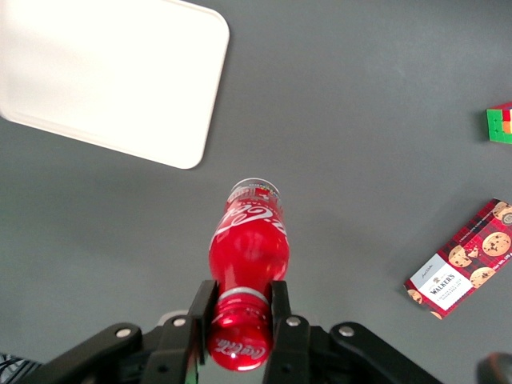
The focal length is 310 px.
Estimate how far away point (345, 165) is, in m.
0.558
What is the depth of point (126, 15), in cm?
50.2
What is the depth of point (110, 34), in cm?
51.1
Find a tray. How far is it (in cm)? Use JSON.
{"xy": [121, 72], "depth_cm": 52.7}
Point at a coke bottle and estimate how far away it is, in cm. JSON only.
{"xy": [246, 280], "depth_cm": 15.0}
